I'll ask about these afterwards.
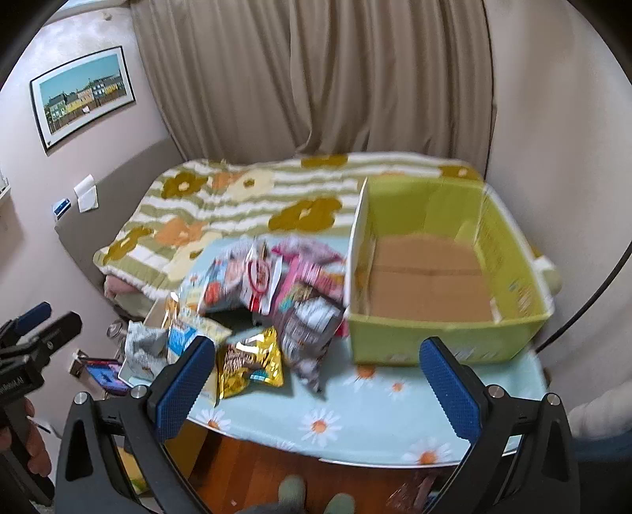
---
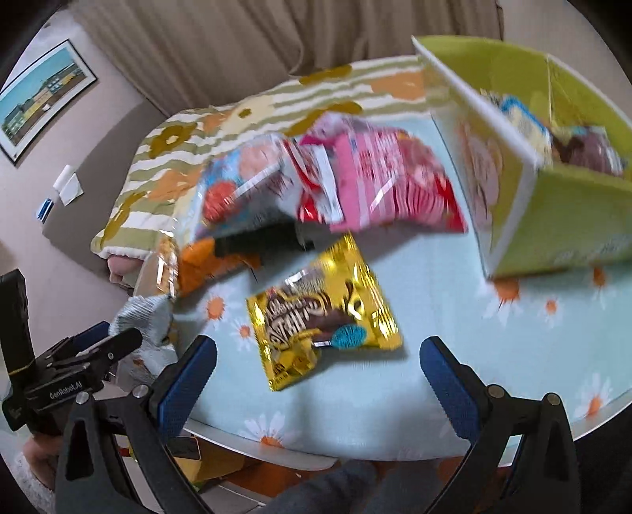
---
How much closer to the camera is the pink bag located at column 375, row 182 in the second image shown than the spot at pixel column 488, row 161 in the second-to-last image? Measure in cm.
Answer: 91.8 cm
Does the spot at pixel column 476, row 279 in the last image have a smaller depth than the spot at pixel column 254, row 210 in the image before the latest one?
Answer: yes
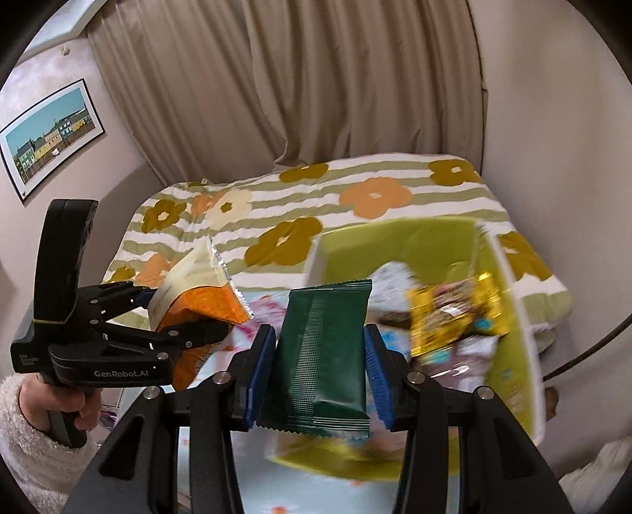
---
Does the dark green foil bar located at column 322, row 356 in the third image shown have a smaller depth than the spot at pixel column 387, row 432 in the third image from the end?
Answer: yes
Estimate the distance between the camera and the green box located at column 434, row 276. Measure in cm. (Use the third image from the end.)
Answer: 38.9 cm
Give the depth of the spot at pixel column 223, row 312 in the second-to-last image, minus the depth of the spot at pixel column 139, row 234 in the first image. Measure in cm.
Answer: -66.1 cm
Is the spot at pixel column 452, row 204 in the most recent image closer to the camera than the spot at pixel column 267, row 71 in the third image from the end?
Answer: yes
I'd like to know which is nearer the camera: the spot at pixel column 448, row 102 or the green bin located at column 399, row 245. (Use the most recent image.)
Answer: the green bin located at column 399, row 245
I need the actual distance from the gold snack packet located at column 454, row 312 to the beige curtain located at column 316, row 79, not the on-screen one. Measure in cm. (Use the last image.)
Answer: 123.8 cm
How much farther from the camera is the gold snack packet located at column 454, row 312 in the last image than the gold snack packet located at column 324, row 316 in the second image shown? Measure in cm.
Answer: 7.9 cm
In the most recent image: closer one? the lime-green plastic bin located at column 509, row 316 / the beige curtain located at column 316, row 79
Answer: the lime-green plastic bin
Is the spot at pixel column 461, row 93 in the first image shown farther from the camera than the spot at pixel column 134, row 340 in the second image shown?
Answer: yes
